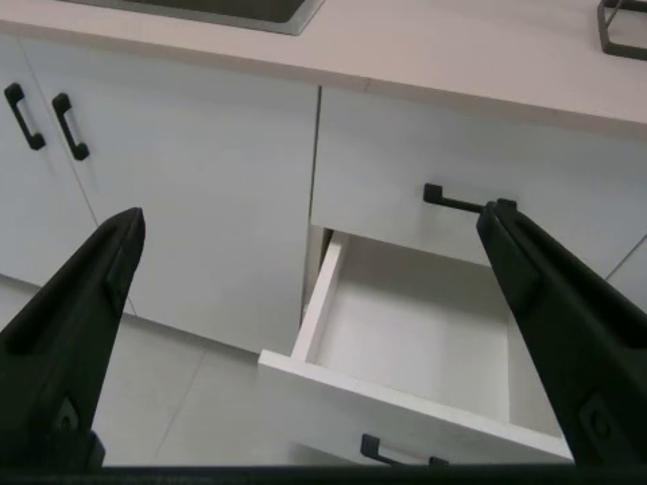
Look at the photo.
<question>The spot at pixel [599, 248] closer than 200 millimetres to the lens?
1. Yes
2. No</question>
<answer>2.</answer>
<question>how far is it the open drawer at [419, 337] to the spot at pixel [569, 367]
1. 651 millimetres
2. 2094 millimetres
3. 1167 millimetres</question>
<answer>1.</answer>
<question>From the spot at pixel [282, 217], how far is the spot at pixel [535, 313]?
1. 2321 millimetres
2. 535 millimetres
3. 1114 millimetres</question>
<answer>2.</answer>
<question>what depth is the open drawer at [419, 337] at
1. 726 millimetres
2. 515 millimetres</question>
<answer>1.</answer>
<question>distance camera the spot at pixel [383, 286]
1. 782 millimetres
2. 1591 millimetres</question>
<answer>1.</answer>
